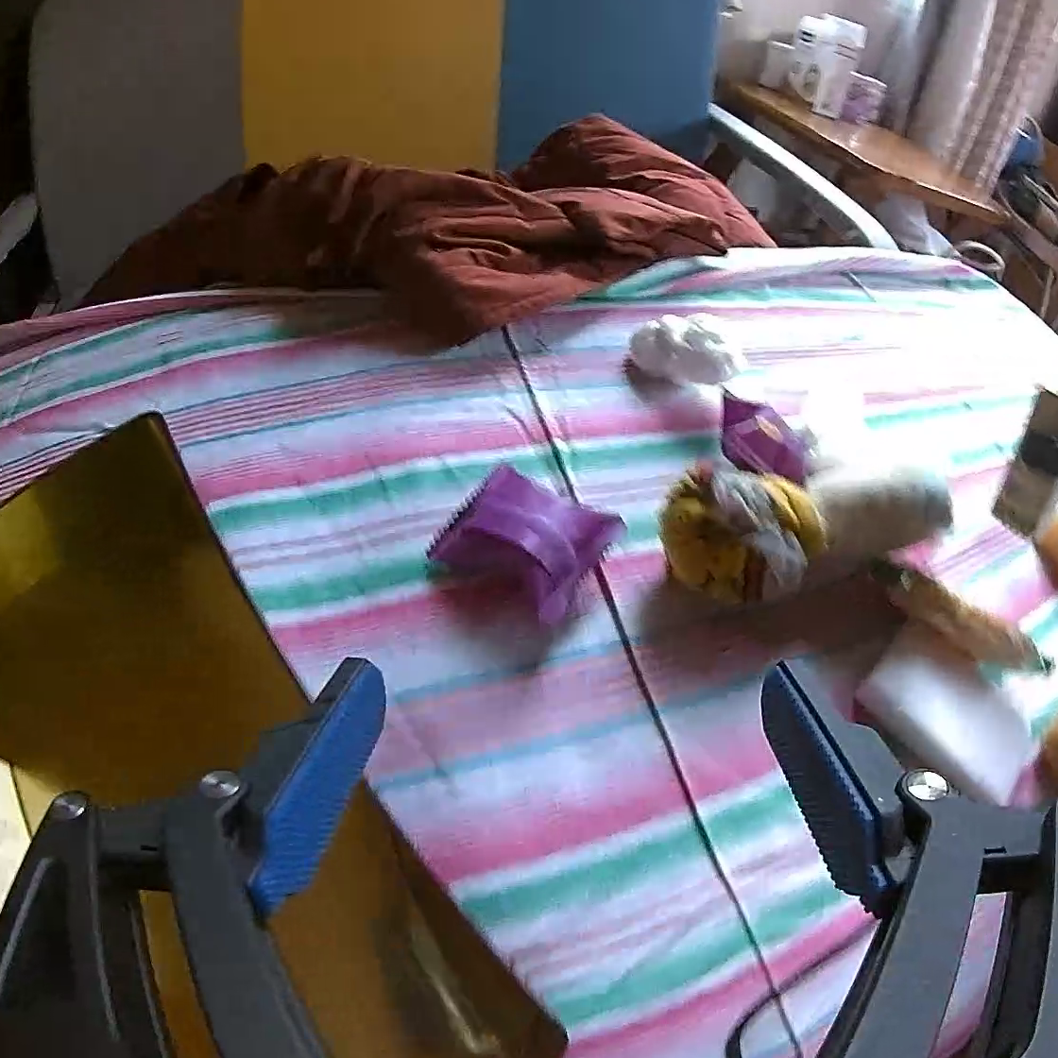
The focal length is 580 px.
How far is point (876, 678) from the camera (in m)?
0.221
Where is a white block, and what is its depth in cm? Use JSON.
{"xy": [946, 715], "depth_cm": 20.9}
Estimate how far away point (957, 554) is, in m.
0.294
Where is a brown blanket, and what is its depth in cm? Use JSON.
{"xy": [435, 224], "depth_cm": 30.7}
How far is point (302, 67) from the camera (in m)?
0.569
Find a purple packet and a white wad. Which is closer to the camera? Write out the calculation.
Purple packet: at (525, 540), depth ≈ 21.5 cm
White wad: at (686, 351), depth ≈ 31.5 cm
Depths: 21.5 < 31.5
Closer to the camera: purple packet
